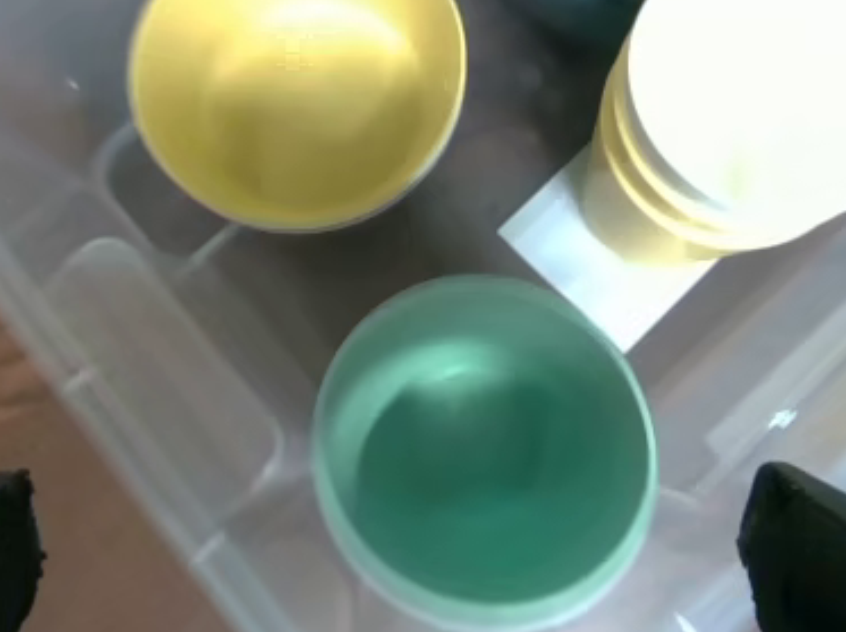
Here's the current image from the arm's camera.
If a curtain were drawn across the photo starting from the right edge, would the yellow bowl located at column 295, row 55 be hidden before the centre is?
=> no
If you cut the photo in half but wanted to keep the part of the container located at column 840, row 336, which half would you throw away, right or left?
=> left
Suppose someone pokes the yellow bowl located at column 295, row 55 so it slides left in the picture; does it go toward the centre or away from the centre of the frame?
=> away from the centre
